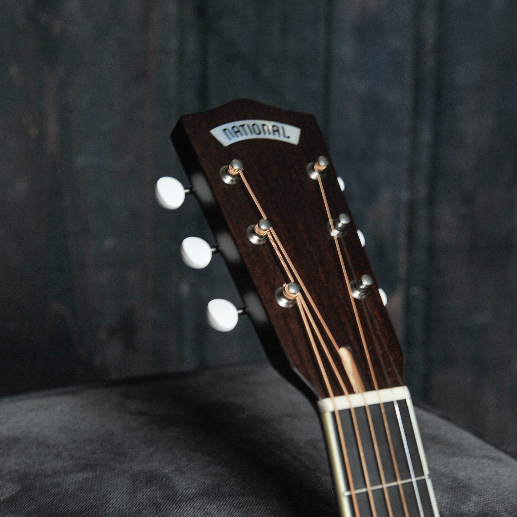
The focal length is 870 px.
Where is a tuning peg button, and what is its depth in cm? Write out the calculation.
Position in the image: (170, 193)
Edge pixels: (157, 181), (182, 203)
Span in pixels = sqrt((182 - 157)**2 + (203 - 181)**2) = 33 px
Real span ~ 1.7 cm
Distance from the camera = focal length * real span / span in pixels = 870 * 1.7 / 33 = 44.8 cm
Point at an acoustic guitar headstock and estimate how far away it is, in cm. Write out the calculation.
Position in the image: (291, 246)
Edge pixels: (223, 106), (361, 389)
Span in pixels = sqrt((361 - 223)**2 + (389 - 106)**2) = 315 px
Real span ~ 16.0 cm
Distance from the camera = focal length * real span / span in pixels = 870 * 16.0 / 315 = 44.2 cm
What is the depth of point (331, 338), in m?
0.422
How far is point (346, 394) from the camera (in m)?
0.408
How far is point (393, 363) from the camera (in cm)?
42.6
